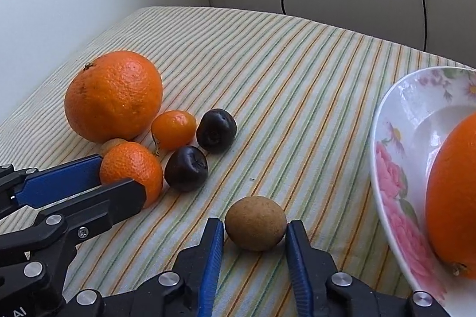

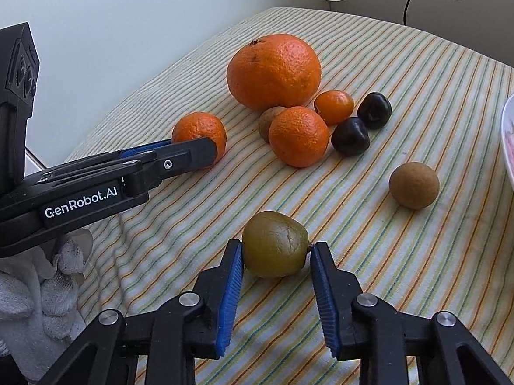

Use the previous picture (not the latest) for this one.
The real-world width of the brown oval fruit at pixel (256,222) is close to 1.1 in.
